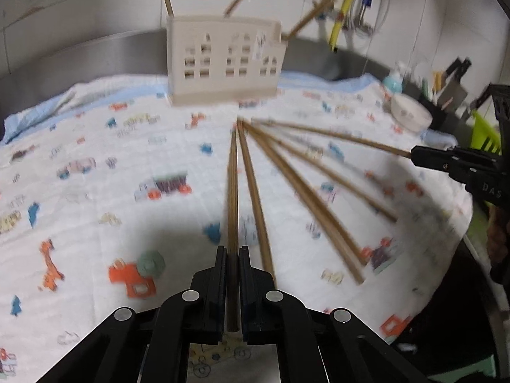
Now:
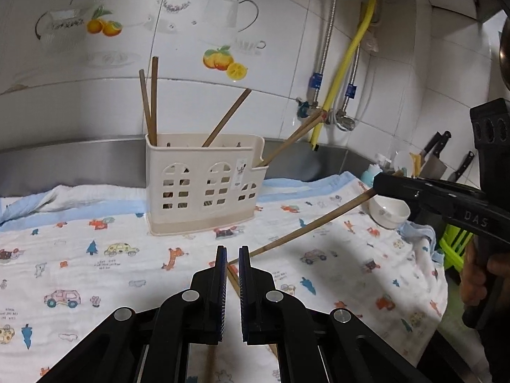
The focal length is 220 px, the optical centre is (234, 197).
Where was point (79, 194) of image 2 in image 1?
[98, 86]
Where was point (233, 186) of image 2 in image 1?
[254, 58]
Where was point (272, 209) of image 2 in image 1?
[294, 93]
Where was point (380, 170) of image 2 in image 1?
[401, 78]
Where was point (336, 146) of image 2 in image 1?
[356, 52]
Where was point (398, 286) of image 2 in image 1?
[424, 179]
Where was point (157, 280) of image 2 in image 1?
[178, 138]
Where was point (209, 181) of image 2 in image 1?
[230, 50]
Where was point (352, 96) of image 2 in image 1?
[368, 4]
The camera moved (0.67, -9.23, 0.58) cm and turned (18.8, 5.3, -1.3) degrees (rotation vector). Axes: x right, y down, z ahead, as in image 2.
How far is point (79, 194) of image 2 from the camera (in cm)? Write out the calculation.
Same point in image 1: (98, 86)
Lens distortion: too large to triangulate
Estimated depth ≈ 31.6 cm
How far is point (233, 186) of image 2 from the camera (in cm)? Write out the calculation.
Same point in image 1: (254, 58)
Lens distortion: too large to triangulate
Estimated depth ≈ 33.7 cm
